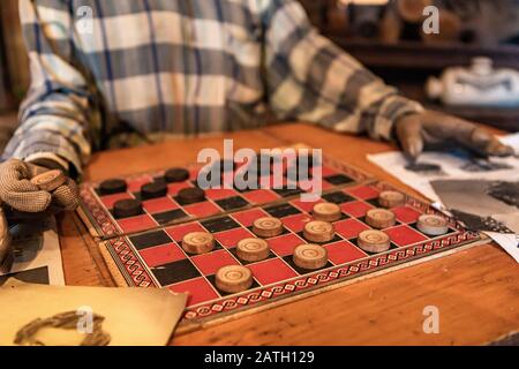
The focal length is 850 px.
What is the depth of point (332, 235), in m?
0.870
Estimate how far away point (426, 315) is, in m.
0.752
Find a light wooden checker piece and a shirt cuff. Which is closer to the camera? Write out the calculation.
Light wooden checker piece: pixel (233, 278), depth ~ 78.5 cm
Shirt cuff: pixel (392, 115), depth ~ 119.5 cm
Depths: 78.5 < 119.5
Closer to the camera: light wooden checker piece
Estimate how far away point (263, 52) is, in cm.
140.3
